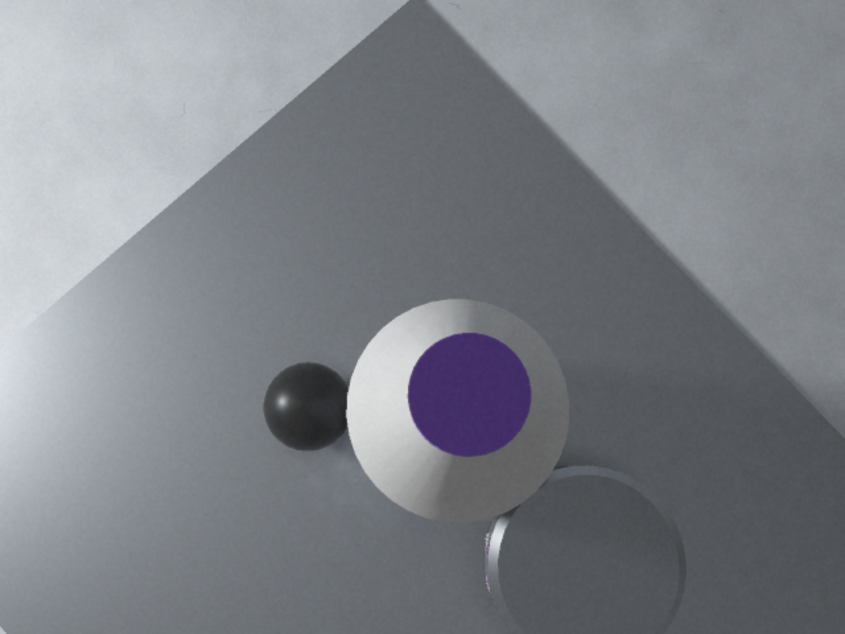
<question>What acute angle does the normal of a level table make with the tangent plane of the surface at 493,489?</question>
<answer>26°.</answer>
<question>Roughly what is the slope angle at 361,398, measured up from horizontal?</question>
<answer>64°.</answer>
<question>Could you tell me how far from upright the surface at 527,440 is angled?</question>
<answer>26°.</answer>
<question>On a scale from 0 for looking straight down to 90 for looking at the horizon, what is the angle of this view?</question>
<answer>9°.</answer>
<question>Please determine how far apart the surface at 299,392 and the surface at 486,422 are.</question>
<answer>19.3 cm.</answer>
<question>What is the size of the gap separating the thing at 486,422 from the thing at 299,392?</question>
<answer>0.8 cm.</answer>
